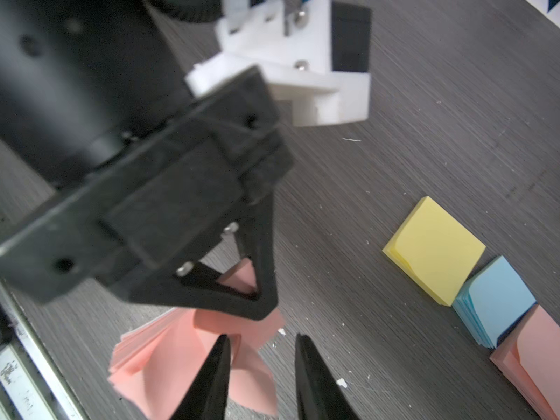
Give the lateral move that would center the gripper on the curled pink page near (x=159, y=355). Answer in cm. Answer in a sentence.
In the left-right direction, the curled pink page near (x=159, y=355) is displaced from the claw by 4.8 cm to the left.

